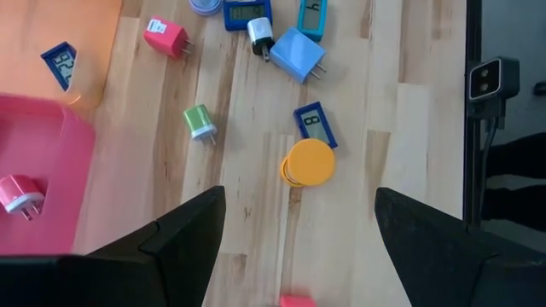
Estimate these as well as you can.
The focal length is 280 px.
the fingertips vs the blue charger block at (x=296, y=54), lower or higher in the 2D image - lower
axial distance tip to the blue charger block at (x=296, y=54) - 26.7 cm
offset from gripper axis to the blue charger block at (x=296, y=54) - 1.6 cm right and 5.7 cm up
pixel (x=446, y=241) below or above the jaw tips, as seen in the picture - below
